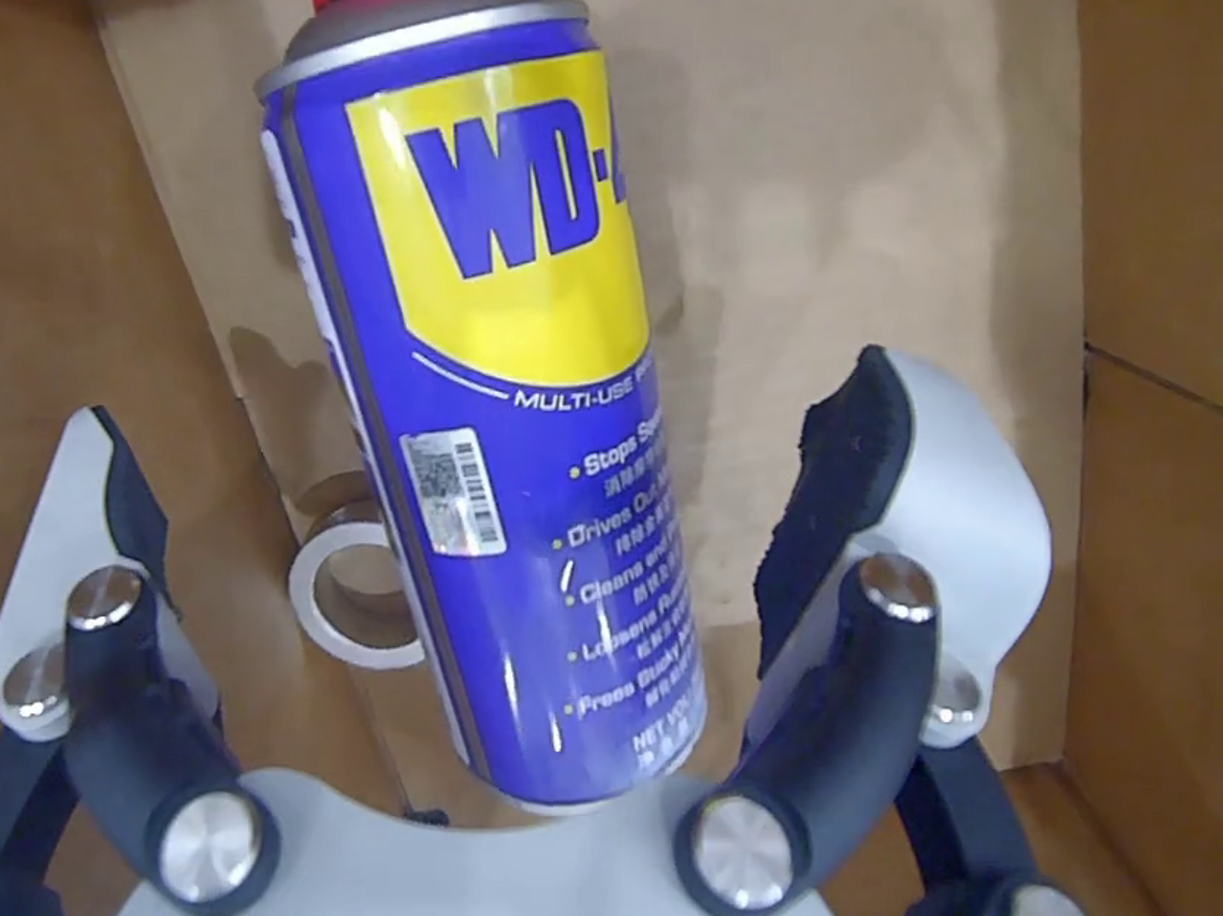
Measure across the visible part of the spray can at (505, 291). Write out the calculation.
Physical size ≈ 5.9 cm
Edge pixels: (317, 325), (640, 268)
Apparent size = √((640 - 317)² + (325 - 268)²) = 328 px
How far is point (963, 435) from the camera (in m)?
0.085
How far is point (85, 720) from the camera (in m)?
0.069
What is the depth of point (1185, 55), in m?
0.121
